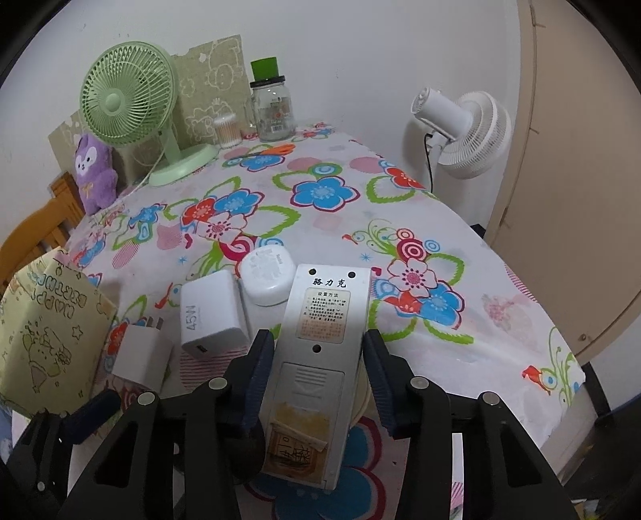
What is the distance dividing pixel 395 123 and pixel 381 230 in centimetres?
60.9

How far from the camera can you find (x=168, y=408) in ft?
0.207

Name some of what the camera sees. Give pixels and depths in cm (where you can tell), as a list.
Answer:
- purple plush toy [96, 172]
- cotton-swab pot [226, 130]: 45.5 cm
- grey-white remote control [317, 352]: 11.4 cm
- white oval case [267, 274]: 18.0 cm
- flowered tablecloth [401, 208]: 25.0 cm
- white fan [469, 128]: 47.2 cm

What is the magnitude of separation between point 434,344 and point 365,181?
225 mm

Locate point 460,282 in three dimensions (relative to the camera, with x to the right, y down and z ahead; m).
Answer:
(0.117, 0.007, 0.179)

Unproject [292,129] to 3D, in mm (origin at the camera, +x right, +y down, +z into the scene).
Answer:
(-56, -305, 453)

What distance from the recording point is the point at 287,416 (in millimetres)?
100

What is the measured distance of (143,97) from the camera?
0.243 meters

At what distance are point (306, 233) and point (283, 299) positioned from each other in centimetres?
8.1

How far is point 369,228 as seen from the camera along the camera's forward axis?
0.233 m

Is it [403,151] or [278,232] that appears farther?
[403,151]

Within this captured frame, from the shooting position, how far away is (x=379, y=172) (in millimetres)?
312

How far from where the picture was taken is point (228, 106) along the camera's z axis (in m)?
0.475

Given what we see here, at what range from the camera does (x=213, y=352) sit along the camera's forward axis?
0.157 meters

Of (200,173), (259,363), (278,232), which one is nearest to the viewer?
(259,363)

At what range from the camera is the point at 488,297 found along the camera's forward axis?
0.165 meters

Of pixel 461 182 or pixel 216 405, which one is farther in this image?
pixel 461 182

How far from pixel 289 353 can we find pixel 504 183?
1.256 metres
